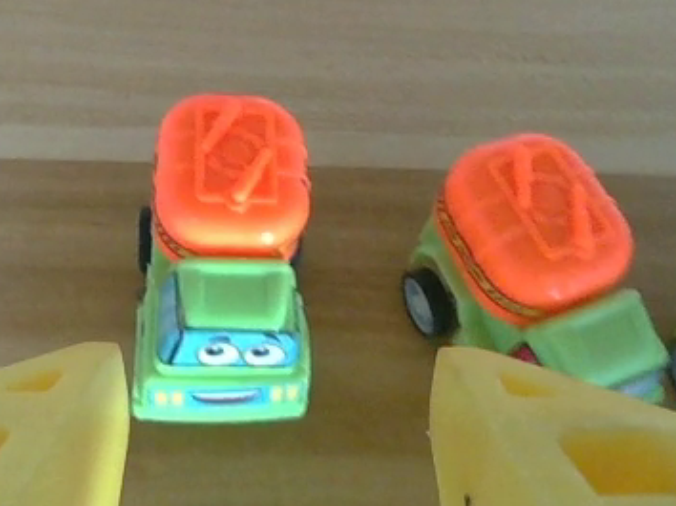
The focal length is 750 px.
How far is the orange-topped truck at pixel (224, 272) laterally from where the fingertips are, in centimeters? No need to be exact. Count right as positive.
-1
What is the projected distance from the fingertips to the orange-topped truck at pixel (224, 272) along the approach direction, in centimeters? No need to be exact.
2
